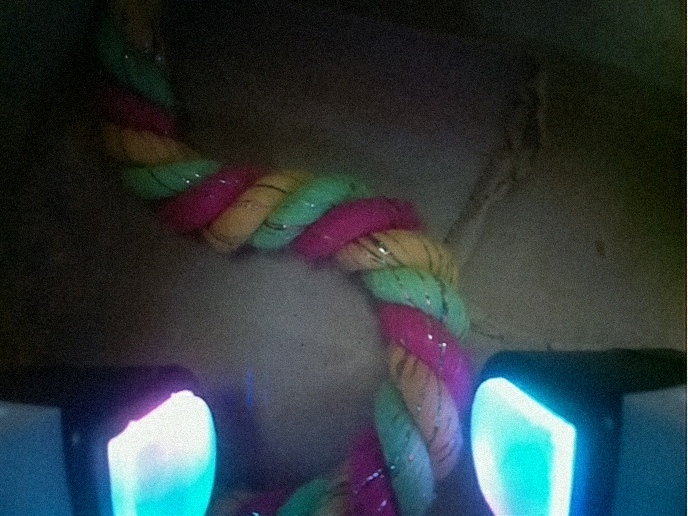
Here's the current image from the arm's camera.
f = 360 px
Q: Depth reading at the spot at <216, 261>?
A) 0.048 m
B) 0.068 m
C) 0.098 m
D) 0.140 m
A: C) 0.098 m
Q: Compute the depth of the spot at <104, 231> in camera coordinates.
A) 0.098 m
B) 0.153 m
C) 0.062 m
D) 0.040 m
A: A) 0.098 m
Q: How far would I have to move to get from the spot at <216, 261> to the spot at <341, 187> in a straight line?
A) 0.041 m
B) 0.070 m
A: A) 0.041 m
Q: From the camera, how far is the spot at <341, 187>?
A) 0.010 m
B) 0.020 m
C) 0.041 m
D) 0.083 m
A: D) 0.083 m
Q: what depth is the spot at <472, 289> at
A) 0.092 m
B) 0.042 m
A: A) 0.092 m
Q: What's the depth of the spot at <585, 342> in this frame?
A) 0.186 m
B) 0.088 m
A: B) 0.088 m
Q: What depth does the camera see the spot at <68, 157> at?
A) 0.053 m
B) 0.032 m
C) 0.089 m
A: C) 0.089 m
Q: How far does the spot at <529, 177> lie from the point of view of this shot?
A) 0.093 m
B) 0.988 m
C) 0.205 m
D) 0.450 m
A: A) 0.093 m
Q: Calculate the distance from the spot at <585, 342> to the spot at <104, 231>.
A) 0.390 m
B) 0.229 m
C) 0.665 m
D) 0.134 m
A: D) 0.134 m
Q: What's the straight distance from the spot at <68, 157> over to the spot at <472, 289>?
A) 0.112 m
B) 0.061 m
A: A) 0.112 m
